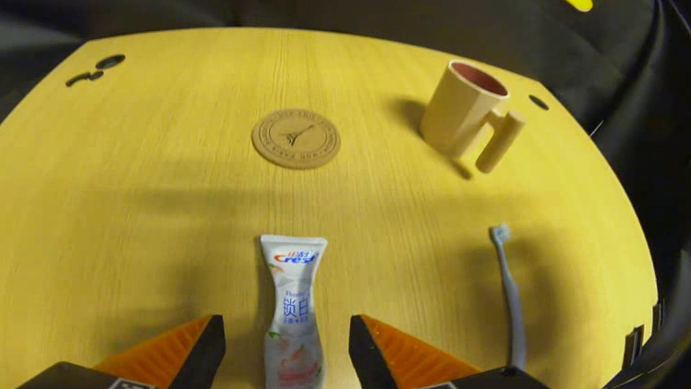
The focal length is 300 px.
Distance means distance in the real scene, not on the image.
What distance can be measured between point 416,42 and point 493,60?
8.55 inches

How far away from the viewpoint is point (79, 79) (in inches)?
11.02

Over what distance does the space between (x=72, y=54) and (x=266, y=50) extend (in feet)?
1.31

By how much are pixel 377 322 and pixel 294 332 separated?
4.8cm

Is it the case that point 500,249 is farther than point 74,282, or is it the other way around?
point 500,249

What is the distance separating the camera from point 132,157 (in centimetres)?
22.6

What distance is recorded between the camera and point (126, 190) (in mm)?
203

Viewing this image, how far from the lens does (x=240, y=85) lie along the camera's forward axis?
13.09 inches

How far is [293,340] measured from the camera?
0.14m

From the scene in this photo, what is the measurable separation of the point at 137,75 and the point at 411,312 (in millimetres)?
460

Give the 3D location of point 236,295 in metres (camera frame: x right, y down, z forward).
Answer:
(-0.071, 0.079, 0.181)

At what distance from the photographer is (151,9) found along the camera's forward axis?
34.5cm

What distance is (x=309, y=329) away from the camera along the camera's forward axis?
15.2 cm

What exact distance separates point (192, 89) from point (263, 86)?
0.299 ft

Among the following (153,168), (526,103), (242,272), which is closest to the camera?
(242,272)

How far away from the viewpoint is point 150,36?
1.278 ft

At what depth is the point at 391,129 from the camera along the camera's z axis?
33.8 centimetres

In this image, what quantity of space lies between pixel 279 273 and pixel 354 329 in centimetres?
6.6

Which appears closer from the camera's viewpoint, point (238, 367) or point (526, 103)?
point (238, 367)

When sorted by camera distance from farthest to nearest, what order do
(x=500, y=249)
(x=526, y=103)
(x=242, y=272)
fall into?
(x=526, y=103) → (x=500, y=249) → (x=242, y=272)

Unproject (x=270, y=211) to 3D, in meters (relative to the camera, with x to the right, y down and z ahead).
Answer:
(-0.060, 0.015, 0.230)

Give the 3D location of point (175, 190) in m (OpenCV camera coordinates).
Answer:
(-0.140, -0.003, 0.218)

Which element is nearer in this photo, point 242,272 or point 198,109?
point 242,272
